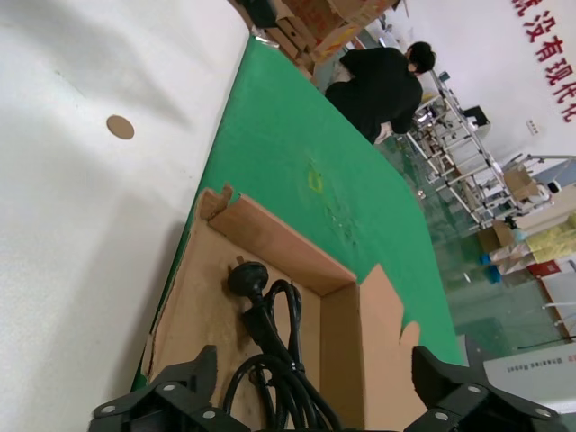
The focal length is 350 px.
**The plug near (247, 276) to point (537, 400), how far in m? A rough figure will do. Number only.**
2.24

**How far does the camera sit from the plug near (247, 276) in m? A rough figure will do. Number only.**
0.31

**How much more remote from the camera is point (537, 400) than point (21, 110) in m? A rough figure will do. Number only.**
1.58

**Given point (450, 336) and point (367, 145), return the one closer to the camera.**
point (450, 336)

**How far is point (446, 132) from me, looking through this camera in m? A rough figure will do. Number only.**
4.46

**Distance of point (526, 202) from the lens in m? A rough figure will do. Number only.**
4.74

**What distance is there between point (21, 110) and point (526, 202) in m? A rough figure will do. Number only.**
5.64

**What's the spatial distance between point (450, 336) and point (367, 145) in m? A rough figure will do. Number only.**
0.44

